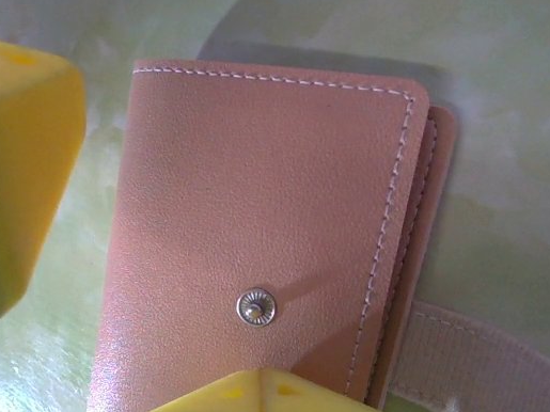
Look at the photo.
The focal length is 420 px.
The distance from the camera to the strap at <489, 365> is 0.085 meters.
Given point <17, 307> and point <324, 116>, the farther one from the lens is point <17, 307>.
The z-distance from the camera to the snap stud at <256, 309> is 0.090 meters.
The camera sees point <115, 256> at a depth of 0.100 meters.
